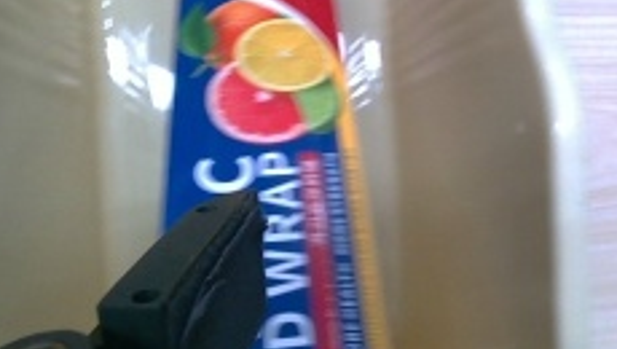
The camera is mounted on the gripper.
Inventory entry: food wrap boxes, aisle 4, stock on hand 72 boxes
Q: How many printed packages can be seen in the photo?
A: One package
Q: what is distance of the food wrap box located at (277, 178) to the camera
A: 15.5 centimeters
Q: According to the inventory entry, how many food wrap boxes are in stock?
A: The entry lists 72 boxes in stock.
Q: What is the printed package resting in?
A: It is resting in a glossy beige container with raised sides.
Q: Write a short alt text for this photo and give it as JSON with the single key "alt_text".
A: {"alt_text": "A blurry view of a blue wrap box with citrus fruit artwork lying in a beige container, with a black gripper part in front"}
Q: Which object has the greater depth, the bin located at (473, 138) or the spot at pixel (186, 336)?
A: the bin located at (473, 138)
